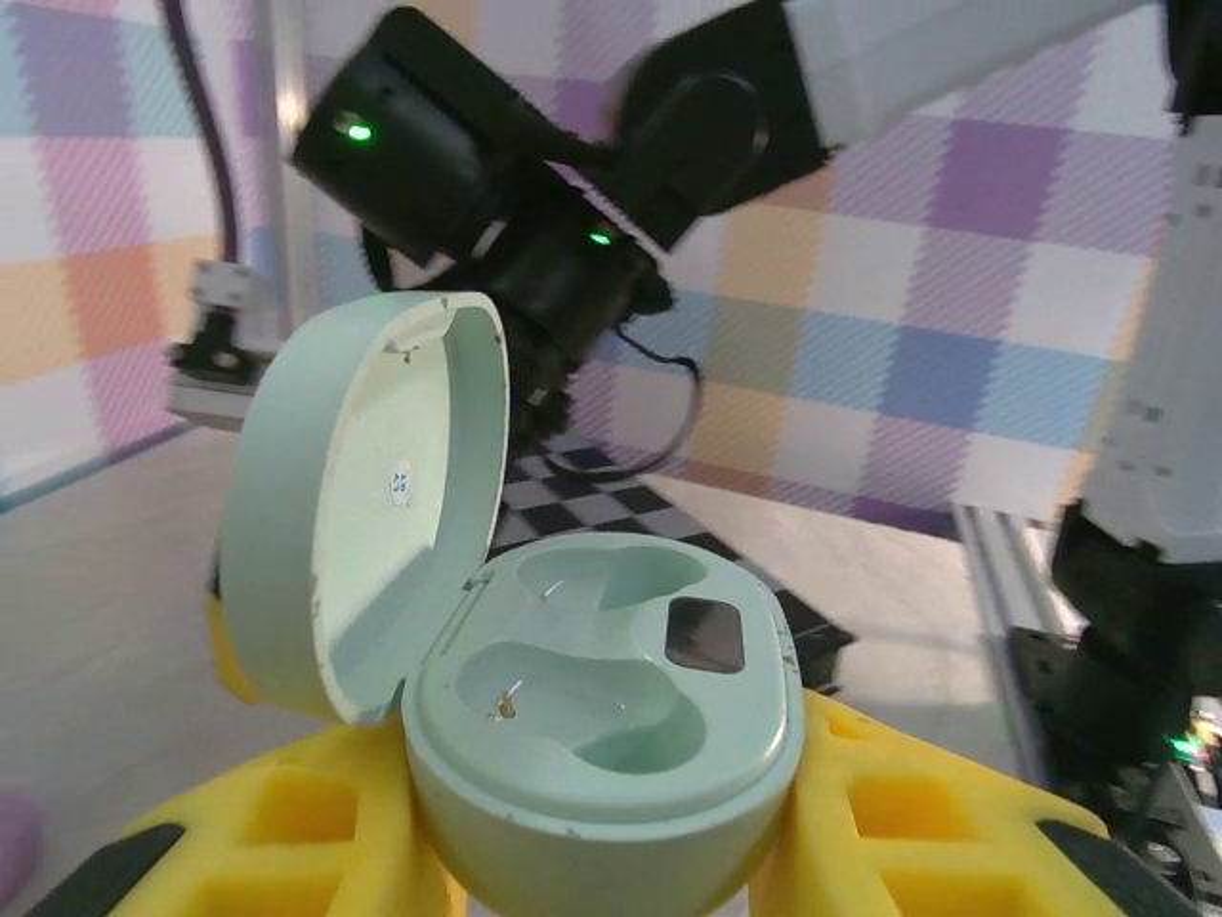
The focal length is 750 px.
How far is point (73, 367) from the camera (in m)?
0.622
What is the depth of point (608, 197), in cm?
24.1
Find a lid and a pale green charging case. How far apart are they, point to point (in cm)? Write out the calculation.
Lid: at (358, 524), depth: about 8.0 cm
Pale green charging case: at (596, 688), depth: about 7.3 cm
Gap in the image plane: about 3.0 cm
Depth gap = 8.0 - 7.3 = 0.7 cm
Total distance = sqrt(gap in the image plane^2 + depth gap^2) = sqrt(3.0^2 + 0.7^2) = 3.1 cm
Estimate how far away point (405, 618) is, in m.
0.090
